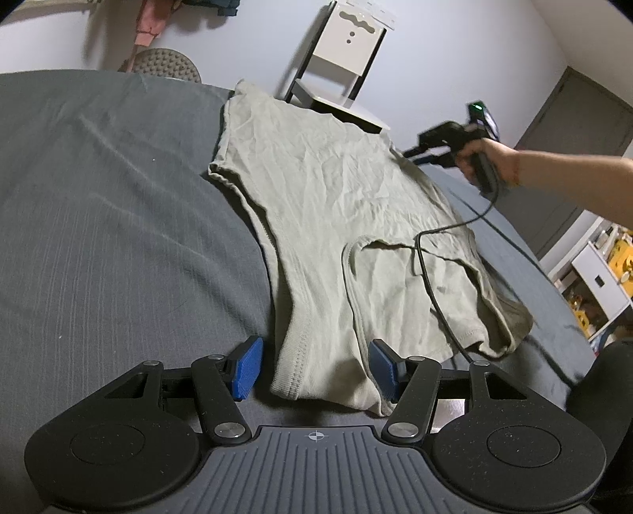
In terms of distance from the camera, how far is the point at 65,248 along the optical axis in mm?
128

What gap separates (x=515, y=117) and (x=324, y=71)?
1762 millimetres

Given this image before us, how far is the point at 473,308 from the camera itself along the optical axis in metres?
0.29

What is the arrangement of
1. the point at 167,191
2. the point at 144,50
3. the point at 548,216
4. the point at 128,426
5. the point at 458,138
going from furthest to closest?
the point at 548,216
the point at 144,50
the point at 458,138
the point at 167,191
the point at 128,426

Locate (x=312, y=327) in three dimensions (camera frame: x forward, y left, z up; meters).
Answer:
(0.159, 0.000, -0.028)

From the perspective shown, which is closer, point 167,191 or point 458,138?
point 167,191

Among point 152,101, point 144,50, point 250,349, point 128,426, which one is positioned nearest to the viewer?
point 128,426

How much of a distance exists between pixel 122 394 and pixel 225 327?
0.08 m

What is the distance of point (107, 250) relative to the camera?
0.14 metres

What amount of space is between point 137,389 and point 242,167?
0.22 meters

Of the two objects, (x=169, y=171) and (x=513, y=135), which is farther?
(x=513, y=135)

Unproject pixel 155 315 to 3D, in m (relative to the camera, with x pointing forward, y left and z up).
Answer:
(0.135, 0.079, -0.020)

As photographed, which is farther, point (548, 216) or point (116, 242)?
point (548, 216)

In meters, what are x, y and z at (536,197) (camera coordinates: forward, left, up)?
(1.998, -1.923, 0.666)

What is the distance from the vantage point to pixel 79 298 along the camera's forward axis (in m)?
0.12

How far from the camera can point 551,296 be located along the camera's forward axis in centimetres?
56.8

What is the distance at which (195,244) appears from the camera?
178mm

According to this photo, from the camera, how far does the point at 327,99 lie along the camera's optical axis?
3.639ft

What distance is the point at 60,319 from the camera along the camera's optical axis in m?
0.10

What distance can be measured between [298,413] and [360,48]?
169.6cm

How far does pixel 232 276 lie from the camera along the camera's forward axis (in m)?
0.17

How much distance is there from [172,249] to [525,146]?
2.99m

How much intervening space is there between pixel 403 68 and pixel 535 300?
161.3 cm
